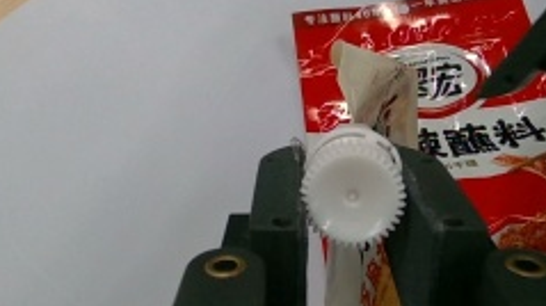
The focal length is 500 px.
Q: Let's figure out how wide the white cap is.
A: ~0.7in.
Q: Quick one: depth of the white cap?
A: ~3.7in.
